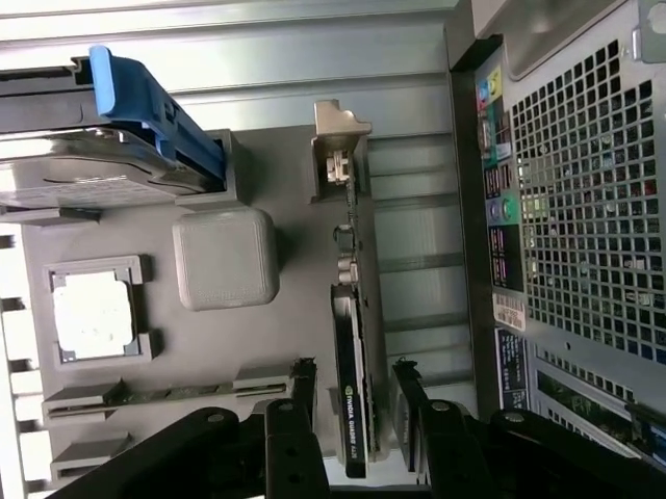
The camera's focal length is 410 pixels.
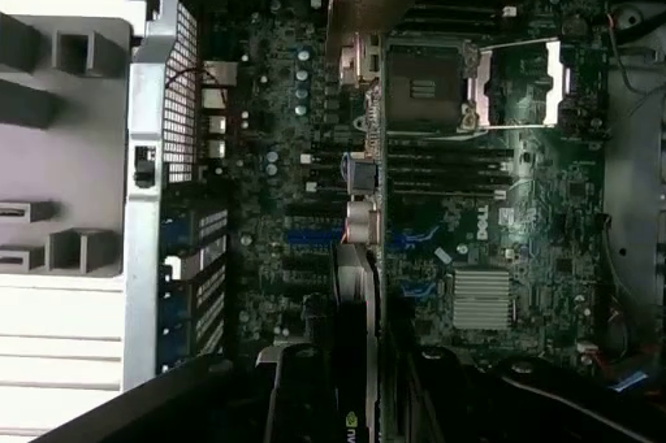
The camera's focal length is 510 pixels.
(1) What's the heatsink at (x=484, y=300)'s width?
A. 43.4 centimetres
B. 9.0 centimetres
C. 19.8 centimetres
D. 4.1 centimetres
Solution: D
